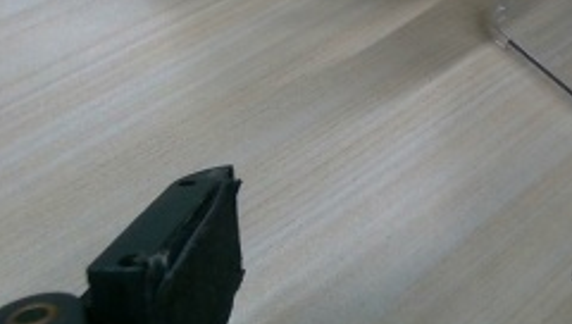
Query: The spot at pixel (108, 151) — depth?
Result: about 15.8 cm
Query: Which is closest to the camera between the spot at pixel (201, 5) and the spot at pixel (296, 272)?
Result: the spot at pixel (296, 272)
Query: What distance separates the spot at pixel (480, 117) from the camera?
Result: about 15.5 cm
Query: Estimate how far the spot at pixel (201, 5) lies from the spot at pixel (527, 3) in the physical scene.
Result: about 11.7 cm
Query: The spot at pixel (480, 117) to the spot at pixel (296, 272), how far?
Result: about 7.4 cm
Query: Please report the distance between the lens and the spot at pixel (44, 167).
Result: about 15.7 cm
Query: Tell me the distance from the camera to the spot at pixel (566, 232).
Result: about 13.4 cm
